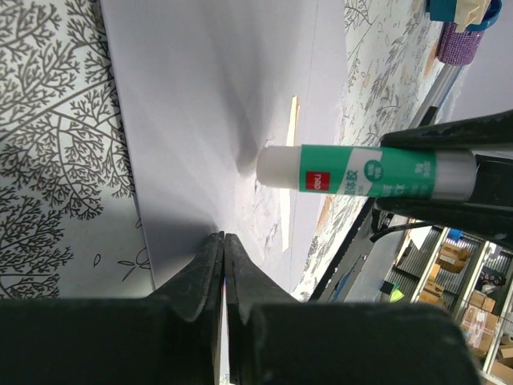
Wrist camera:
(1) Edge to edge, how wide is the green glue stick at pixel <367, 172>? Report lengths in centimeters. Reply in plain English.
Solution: 1.8 cm or so.
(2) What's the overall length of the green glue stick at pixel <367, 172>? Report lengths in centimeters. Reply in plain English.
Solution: Somewhere around 7.8 cm.
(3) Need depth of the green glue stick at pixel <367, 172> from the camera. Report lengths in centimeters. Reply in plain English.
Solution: I'd say 12.6 cm.
